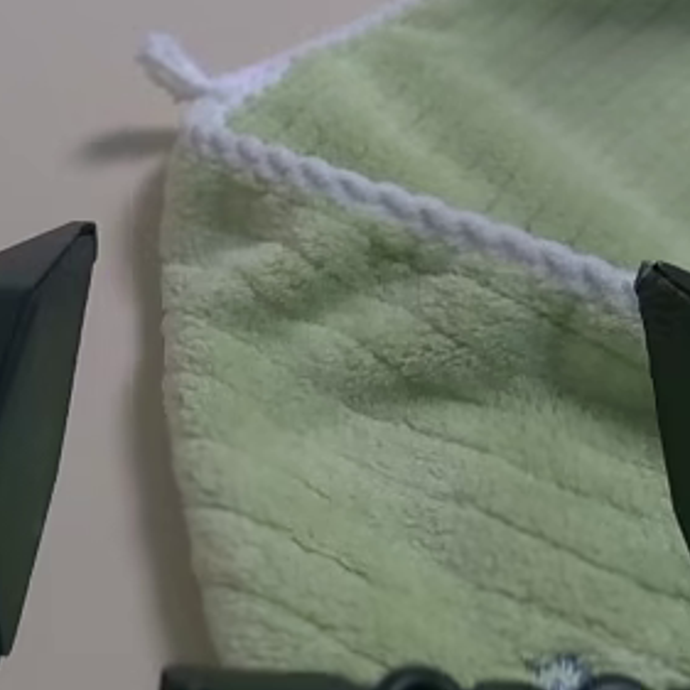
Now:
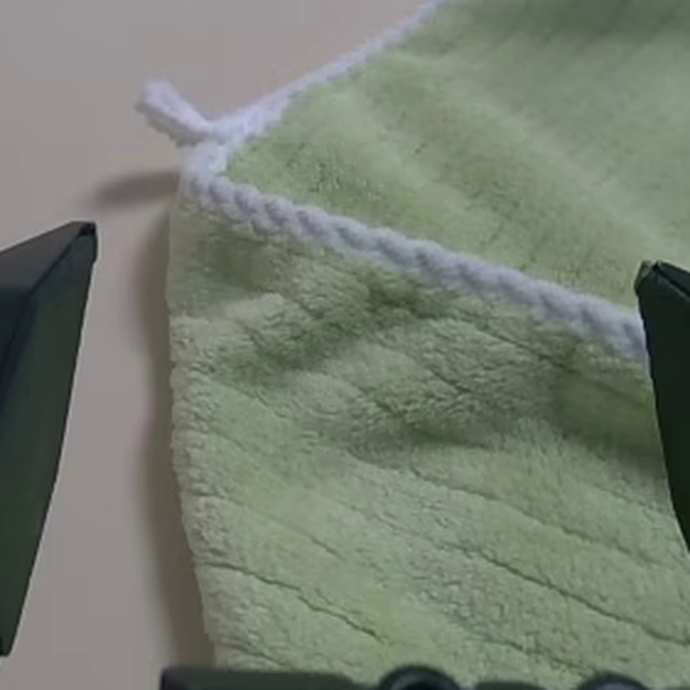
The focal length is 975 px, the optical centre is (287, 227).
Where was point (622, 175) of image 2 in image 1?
[618, 154]
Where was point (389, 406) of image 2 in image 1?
[386, 358]
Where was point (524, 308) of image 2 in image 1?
[525, 265]
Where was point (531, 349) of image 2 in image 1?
[531, 307]
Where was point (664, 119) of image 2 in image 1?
[659, 103]
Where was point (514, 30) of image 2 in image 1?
[513, 12]
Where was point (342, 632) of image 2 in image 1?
[335, 573]
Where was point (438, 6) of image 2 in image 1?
out of view
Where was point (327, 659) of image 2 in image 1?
[321, 599]
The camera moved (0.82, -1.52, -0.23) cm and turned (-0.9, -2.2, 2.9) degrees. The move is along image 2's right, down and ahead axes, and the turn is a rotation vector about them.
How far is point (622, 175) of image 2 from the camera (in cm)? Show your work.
Same point in image 1: (618, 154)
Lens distortion: small
Without the rotation = (618, 154) rotated by (0.9, 2.2, -2.9) degrees = (656, 120)
Disparity in y = 120 − 175 = -55 px
Pixels from centre = 120 − 227 = -107 px
Depth = (focal length × move down − pixels from centre × move ahead) / disparity = (975 × (-1.52) − (-107) × (-0.23)) / (-55) = (-1482 − 24.61) / (-55) = -1506.61 / (-55) = 27.4 cm
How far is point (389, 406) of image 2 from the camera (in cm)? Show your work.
Same point in image 1: (386, 358)
Lens distortion: small
Without the rotation = (386, 358) rotated by (0.9, 2.2, -2.9) degrees = (430, 337)
Disparity in y = 337 − 406 = -69 px
Pixels from centre = 337 − 227 = 110 px
Depth = (focal length × move down − pixels from centre × move ahead) / disparity = (975 × (-1.52) − 110 × (-0.23)) / (-69) = (-1482 − (-25.3)) / (-69) = -1456.7 / (-69) = 21.1 cm
